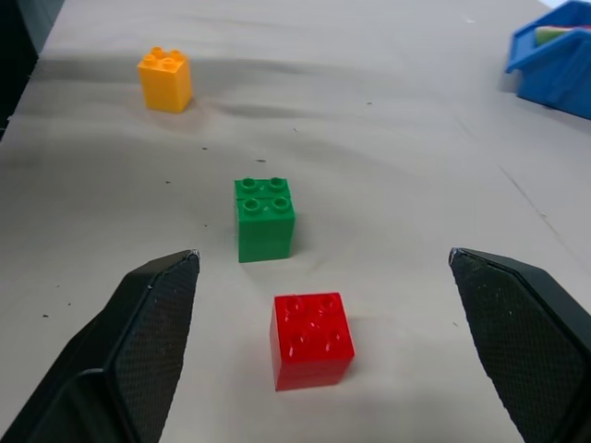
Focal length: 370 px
[request] Planning a pinch grasp on the yellow-orange cube: how wide is it (cm)? Reply in plain English.
[reply] Just about 3.9 cm.
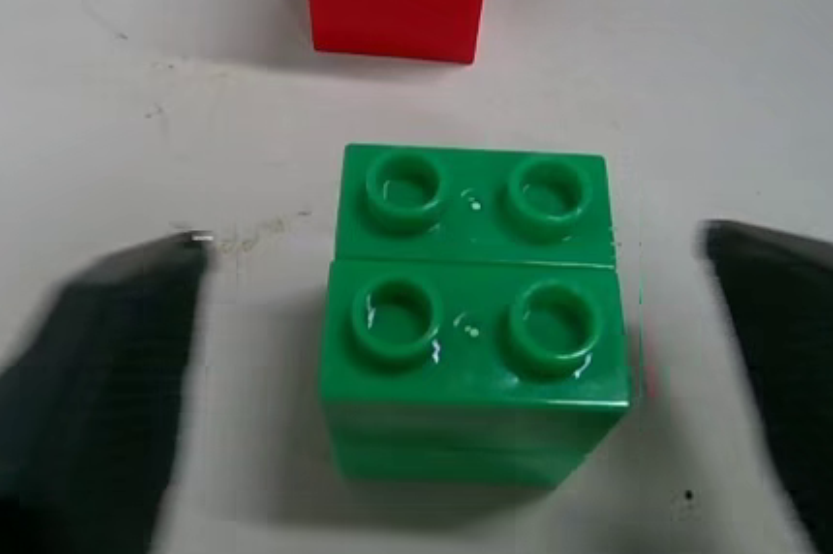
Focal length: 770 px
[request] Planning a pinch grasp on the cube: how wide is it (cm)? Reply in plain English.
[reply] Just about 3.2 cm.
